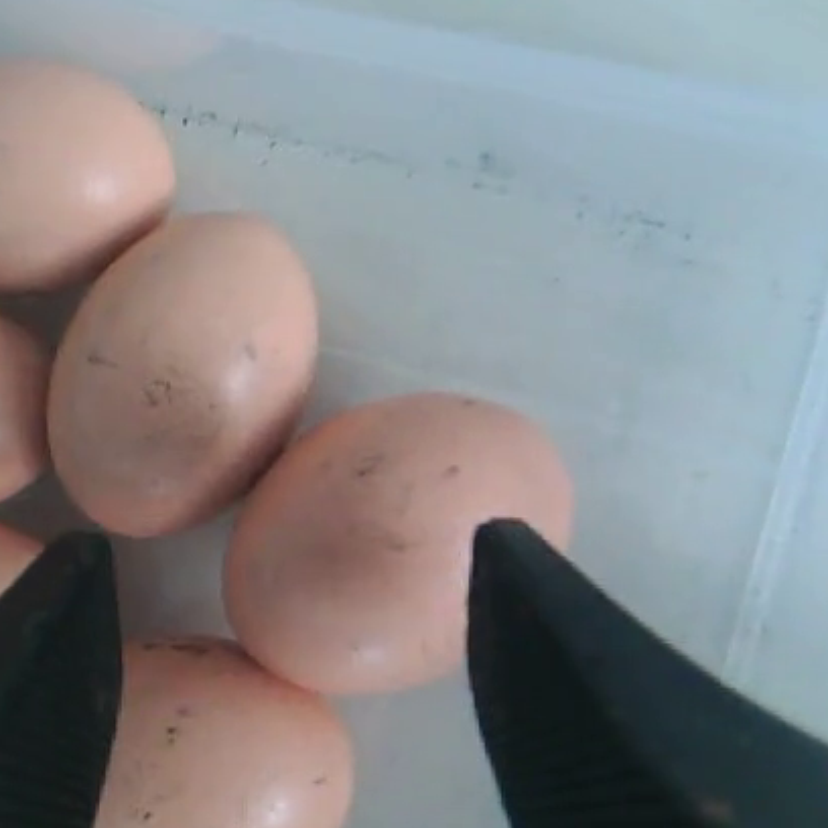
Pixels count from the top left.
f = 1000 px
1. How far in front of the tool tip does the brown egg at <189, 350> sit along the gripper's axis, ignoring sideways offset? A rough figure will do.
4 cm
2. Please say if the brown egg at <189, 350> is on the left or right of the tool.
left
